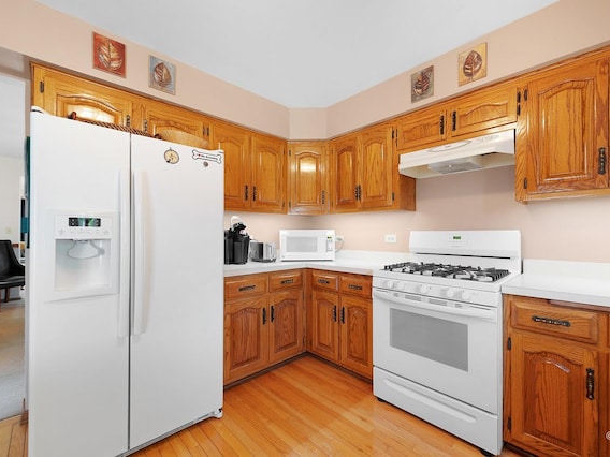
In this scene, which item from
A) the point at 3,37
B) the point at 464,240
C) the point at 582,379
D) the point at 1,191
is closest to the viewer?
the point at 582,379

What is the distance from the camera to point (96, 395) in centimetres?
150

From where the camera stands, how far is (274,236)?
335 cm

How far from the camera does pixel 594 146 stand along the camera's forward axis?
1.56 m

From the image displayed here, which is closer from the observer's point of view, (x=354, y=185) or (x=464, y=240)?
(x=464, y=240)

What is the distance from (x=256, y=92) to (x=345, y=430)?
2.80m

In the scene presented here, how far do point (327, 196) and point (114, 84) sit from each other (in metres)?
1.94

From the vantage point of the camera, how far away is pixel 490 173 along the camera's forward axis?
2.19 meters

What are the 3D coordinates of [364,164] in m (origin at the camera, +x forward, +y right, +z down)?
(2.74, 0.56, -0.60)

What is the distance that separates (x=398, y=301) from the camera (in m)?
1.96

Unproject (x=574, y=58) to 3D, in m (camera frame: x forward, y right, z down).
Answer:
(1.63, 1.55, -0.98)

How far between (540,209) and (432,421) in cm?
156

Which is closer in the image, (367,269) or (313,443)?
(313,443)

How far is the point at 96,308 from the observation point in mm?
1502

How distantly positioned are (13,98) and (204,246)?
9.95ft

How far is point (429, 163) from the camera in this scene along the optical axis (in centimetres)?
214

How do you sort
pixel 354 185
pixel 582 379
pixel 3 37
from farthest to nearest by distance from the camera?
pixel 354 185 > pixel 3 37 > pixel 582 379

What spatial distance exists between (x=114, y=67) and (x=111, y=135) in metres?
0.83

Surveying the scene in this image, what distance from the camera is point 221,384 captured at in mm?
1968

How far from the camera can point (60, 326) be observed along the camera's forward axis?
4.63ft

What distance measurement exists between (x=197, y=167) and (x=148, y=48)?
42.8 inches

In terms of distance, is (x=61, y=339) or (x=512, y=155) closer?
(x=61, y=339)

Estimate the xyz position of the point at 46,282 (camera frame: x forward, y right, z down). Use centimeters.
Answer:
(138, -114, 24)
